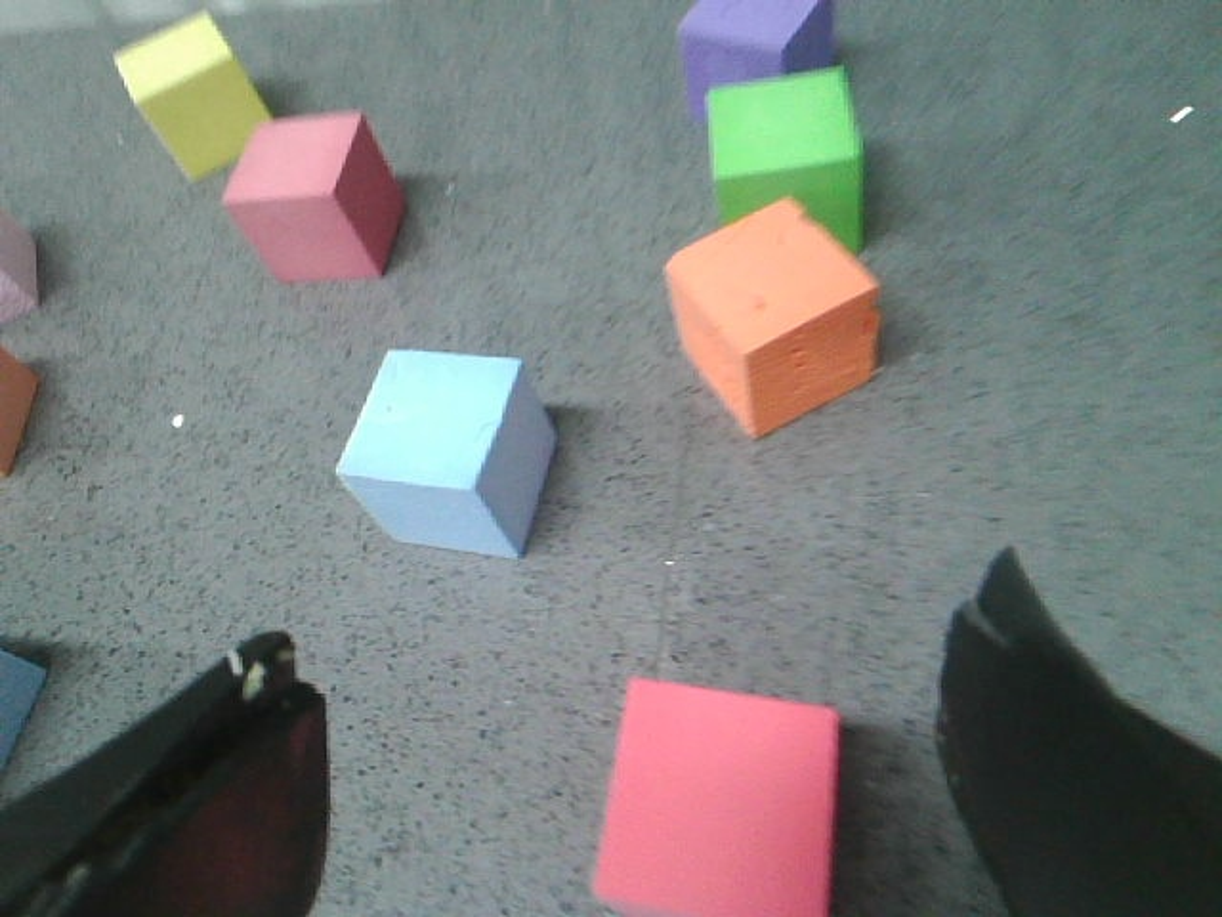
From the image, the width of the plain blue block at (449, 453) is estimated at eight centimetres.
The estimated distance from the red cube at (720, 799) to the plain blue block at (449, 453) is sixteen centimetres.
